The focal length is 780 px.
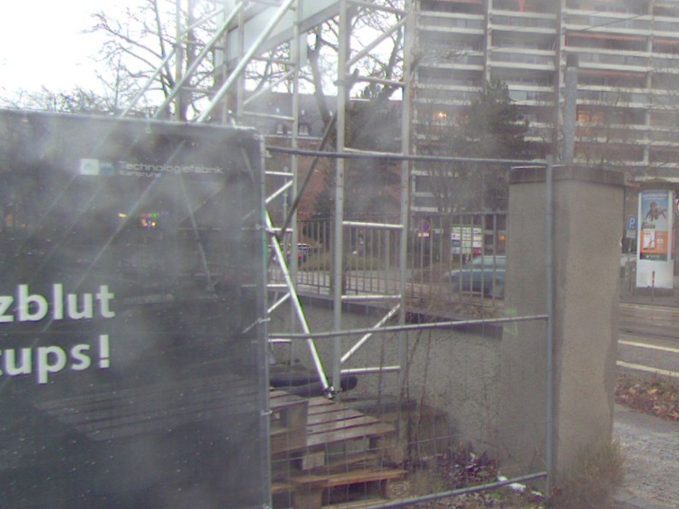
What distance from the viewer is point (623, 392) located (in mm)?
8304

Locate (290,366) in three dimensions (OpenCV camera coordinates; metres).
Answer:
(-0.43, 1.00, 7.43)

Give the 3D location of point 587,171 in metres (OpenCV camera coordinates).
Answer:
(19.26, -6.23, 58.41)

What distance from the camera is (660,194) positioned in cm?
2825

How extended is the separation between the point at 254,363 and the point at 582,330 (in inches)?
356

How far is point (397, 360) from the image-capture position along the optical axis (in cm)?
611

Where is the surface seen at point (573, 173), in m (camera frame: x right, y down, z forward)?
(18.17, -6.07, 58.63)

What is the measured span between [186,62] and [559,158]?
48957mm

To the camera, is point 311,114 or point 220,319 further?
point 311,114

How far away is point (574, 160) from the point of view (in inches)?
1853

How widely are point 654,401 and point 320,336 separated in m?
3.48

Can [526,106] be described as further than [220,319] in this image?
Yes

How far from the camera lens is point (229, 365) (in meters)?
7.21

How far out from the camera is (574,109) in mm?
60209

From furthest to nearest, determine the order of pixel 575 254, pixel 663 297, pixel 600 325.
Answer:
pixel 575 254 > pixel 663 297 > pixel 600 325

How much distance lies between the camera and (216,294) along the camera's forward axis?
367 inches

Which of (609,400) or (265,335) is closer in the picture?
(265,335)

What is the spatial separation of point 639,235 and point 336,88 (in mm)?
16766

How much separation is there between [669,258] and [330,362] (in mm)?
24757

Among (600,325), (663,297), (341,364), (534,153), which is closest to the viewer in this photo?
(341,364)

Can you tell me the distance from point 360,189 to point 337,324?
194 feet

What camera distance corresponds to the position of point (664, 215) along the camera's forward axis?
28295mm

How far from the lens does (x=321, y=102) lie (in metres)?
17.2
